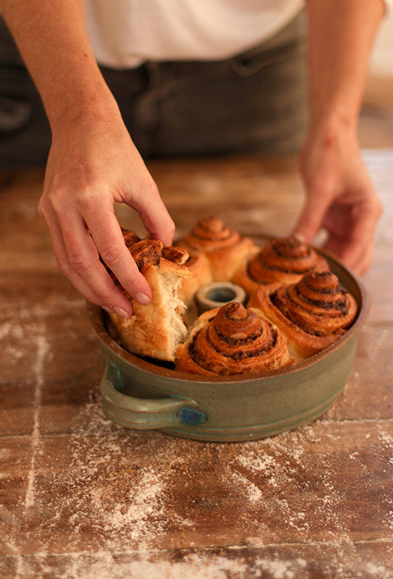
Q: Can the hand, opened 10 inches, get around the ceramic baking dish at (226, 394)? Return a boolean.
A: True
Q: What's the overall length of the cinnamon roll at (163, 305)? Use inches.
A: 4.1
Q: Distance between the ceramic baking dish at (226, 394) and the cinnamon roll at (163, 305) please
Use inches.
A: 3.9
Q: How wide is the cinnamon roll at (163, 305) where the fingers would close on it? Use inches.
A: 2.7
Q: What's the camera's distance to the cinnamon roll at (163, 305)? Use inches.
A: 28.0
